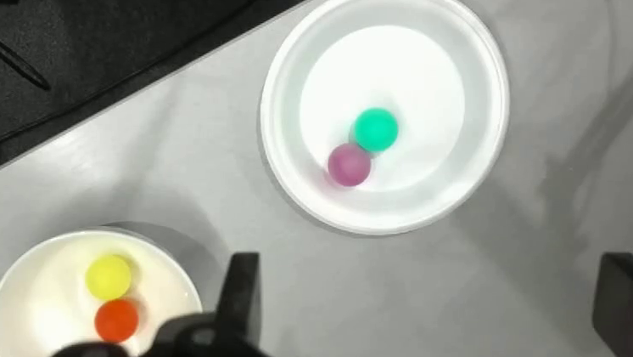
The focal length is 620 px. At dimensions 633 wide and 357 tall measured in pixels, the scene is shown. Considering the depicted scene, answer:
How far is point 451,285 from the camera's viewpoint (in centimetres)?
63.2

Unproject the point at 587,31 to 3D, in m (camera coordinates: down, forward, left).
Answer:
(-0.136, 0.583, -0.250)

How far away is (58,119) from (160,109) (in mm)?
857

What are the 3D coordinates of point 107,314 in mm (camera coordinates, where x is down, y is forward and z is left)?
(123, 556, 189)

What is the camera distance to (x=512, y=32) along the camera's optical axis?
22.61 inches

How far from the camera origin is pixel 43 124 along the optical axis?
1306 millimetres

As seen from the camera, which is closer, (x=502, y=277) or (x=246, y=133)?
(x=246, y=133)

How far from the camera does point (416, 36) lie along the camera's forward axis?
0.560 m

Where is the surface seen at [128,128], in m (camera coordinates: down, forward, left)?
(-0.044, 0.555, 0.168)

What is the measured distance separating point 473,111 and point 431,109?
38 mm

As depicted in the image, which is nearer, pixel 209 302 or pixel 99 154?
pixel 99 154

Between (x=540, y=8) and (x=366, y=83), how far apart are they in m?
0.172

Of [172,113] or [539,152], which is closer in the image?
[172,113]

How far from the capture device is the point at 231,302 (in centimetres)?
13.0

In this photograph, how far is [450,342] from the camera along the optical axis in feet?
2.125

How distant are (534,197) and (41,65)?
1047 millimetres

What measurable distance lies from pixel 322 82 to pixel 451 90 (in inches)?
4.71

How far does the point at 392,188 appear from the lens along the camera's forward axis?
59.6 centimetres

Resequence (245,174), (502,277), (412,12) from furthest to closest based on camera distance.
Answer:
(502,277)
(245,174)
(412,12)

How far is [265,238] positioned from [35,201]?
21.2cm

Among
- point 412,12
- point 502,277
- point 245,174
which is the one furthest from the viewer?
point 502,277

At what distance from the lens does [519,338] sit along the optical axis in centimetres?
65.7

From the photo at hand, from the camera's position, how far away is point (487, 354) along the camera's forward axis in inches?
25.85
